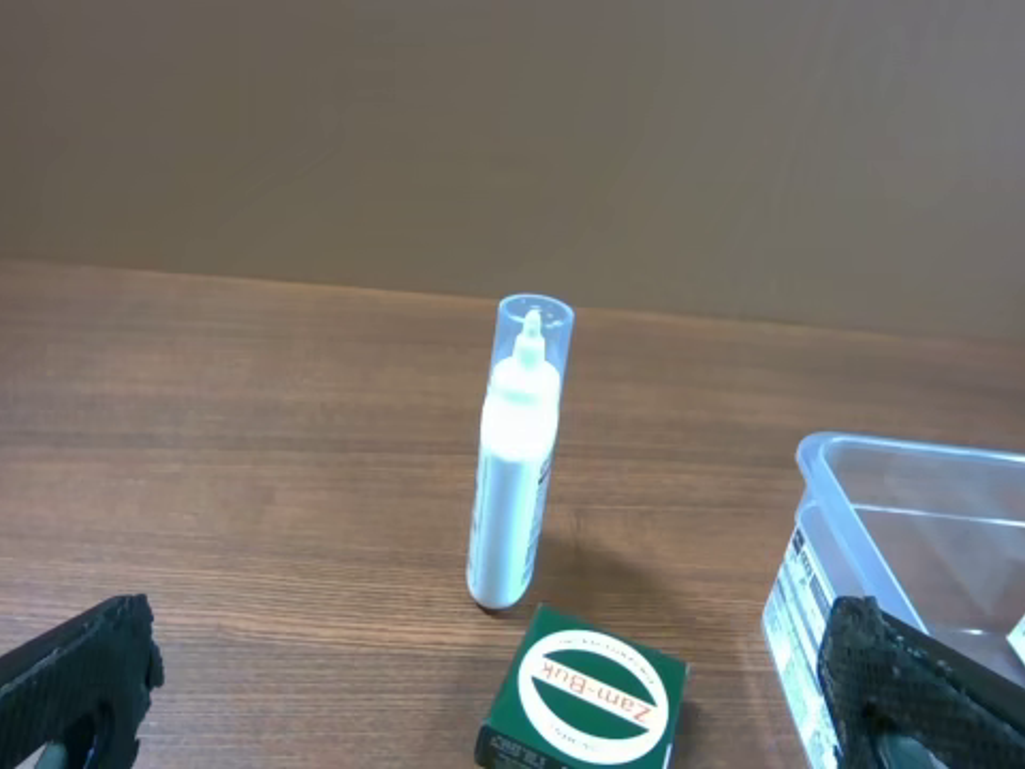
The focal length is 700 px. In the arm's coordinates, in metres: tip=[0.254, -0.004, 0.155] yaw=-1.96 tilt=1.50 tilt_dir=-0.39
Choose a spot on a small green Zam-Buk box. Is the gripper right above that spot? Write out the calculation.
Small green Zam-Buk box: pixel (588, 701)
Spot straight below the gripper: below the image
Gap right in the image ≈ 0.051 m
Gap up in the image ≈ 0.097 m
Image right, in the arm's axes = (cos(yaw), sin(yaw)) = (cos(-1.96), sin(-1.96)) = (-0.379, -0.925)
Image up, in the arm's axes = (-sin(yaw), cos(yaw)) = (0.925, -0.379)
Move = gap right × image right + gap up × image up = 0.051 × (-0.379, -0.925) + 0.097 × (0.925, -0.379) = (0.070, -0.084) m
Goal = tip + move = (0.254, -0.004) + (0.070, -0.084) = (0.324, -0.088) m
Distance to move = √(0.070² + (-0.084)²) = 0.109 m
Lined up (within 0.02 m)? 0.109 ≥ 0.02, so no
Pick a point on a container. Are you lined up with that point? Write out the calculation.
Container: pixel (944, 530)
Spot straight below the gripper: below the image
Gap right in the image ≈ 0.215 m
Gap up in the image ≈ 0.170 m
Image right, in the arm's axes = (cos(yaw), sin(yaw)) = (cos(-1.96), sin(-1.96)) = (-0.379, -0.925)
Image up, in the arm's axes = (-sin(yaw), cos(yaw)) = (0.925, -0.379)
Move = gap right × image right + gap up × image up = 0.215 × (-0.379, -0.925) + 0.170 × (0.925, -0.379) = (0.076, -0.263) m
Goal = tip + move = (0.254, -0.004) + (0.076, -0.263) = (0.330, -0.267) m
Distance to move = √(0.076² + (-0.263)²) = 0.274 m
Lined up (within 0.02 m)? 0.274 ≥ 0.02, so no
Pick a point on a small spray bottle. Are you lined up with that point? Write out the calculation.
Small spray bottle: pixel (537, 319)
Spot straight below the gripper: below the image
Gap right in the image ≈ 0.020 m
Gap up in the image ≈ 0.182 m
Image right, in the arm's axes = (cos(yaw), sin(yaw)) = (cos(-1.96), sin(-1.96)) = (-0.379, -0.925)
Image up, in the arm's axes = (-sin(yaw), cos(yaw)) = (0.925, -0.379)
Move = gap right × image right + gap up × image up = 0.020 × (-0.379, -0.925) + 0.182 × (0.925, -0.379) = (0.161, -0.087) m
Goal = tip + move = (0.254, -0.004) + (0.161, -0.087) = (0.415, -0.091) m
Distance to move = √(0.161² + (-0.087)²) = 0.183 m
Lined up (within 0.02 m)? 0.183 ≥ 0.02, so no
